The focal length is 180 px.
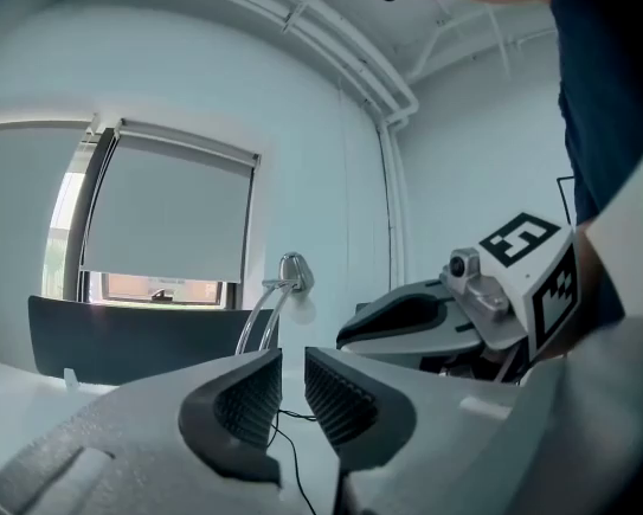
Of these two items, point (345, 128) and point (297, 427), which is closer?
point (297, 427)

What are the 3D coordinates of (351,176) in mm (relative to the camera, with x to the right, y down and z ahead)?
(215, -564, 1202)

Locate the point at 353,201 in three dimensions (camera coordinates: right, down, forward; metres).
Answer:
(0.219, -0.374, 1.180)

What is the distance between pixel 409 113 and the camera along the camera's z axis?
1.515 meters

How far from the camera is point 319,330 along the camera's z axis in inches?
34.13

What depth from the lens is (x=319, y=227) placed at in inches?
36.96

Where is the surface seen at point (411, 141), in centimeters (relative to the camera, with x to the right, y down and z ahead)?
(99.0, -123.8, 166.2)

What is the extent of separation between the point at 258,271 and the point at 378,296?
2.981 feet

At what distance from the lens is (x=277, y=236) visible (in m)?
0.765

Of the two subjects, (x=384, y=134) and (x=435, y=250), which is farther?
(x=384, y=134)

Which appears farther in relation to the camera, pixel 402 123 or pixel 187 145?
pixel 402 123

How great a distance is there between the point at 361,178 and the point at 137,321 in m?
1.482

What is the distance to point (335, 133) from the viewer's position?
116.8cm

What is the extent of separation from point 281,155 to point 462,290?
947 mm

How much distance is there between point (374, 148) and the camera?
1.553 metres

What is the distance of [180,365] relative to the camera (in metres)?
0.379

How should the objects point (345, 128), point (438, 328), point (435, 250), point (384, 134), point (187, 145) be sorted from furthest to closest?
point (384, 134) → point (435, 250) → point (345, 128) → point (187, 145) → point (438, 328)

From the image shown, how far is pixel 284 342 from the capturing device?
72.7cm

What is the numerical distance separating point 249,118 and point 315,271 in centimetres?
86.3

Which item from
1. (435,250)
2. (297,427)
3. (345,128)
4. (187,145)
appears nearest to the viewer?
(297,427)

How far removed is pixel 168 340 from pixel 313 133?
4.192 ft

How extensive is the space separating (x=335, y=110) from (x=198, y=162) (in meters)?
1.153

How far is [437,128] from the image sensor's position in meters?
1.454
